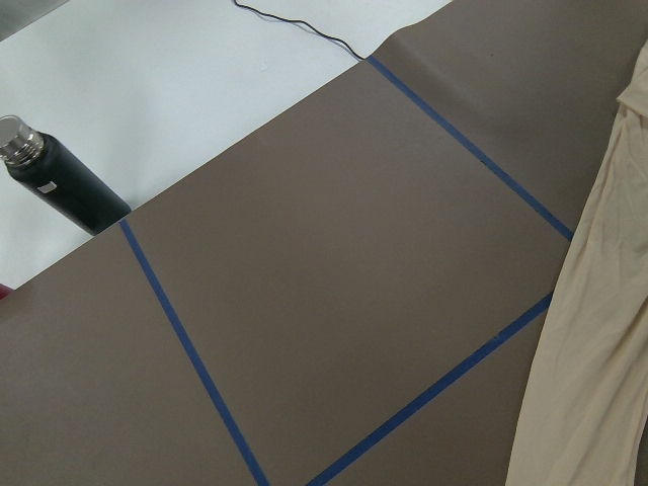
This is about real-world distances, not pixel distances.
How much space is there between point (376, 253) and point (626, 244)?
26.0cm

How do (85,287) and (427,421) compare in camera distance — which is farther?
(85,287)

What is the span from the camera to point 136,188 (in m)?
0.769

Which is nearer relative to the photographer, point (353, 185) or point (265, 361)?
point (265, 361)

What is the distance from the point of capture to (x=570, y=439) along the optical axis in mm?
422

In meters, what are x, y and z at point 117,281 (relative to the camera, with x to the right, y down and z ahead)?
(-0.253, 0.044, 0.577)

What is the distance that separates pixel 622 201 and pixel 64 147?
2.193 ft

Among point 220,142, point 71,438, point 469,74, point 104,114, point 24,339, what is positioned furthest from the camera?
point 104,114

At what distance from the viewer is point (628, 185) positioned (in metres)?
0.514

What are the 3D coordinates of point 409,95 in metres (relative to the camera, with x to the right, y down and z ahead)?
(0.112, -0.198, 0.620)

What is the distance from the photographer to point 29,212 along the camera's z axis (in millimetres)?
786

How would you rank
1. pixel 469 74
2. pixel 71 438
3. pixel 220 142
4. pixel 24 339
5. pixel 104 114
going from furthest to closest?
pixel 104 114 > pixel 220 142 > pixel 469 74 > pixel 24 339 > pixel 71 438

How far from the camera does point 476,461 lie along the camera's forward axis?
16.95 inches

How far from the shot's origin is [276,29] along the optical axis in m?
0.870

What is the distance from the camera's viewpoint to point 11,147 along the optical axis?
548mm

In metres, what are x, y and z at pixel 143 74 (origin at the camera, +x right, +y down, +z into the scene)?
(-0.339, -0.320, 0.879)

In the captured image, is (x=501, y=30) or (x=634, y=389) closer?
(x=634, y=389)

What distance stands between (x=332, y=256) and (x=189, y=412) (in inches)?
8.93

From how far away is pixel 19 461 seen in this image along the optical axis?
19.81 inches

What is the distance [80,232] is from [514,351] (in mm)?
654

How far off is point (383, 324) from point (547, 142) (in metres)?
0.294

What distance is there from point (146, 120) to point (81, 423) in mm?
524

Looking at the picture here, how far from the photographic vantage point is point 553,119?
56.7 cm
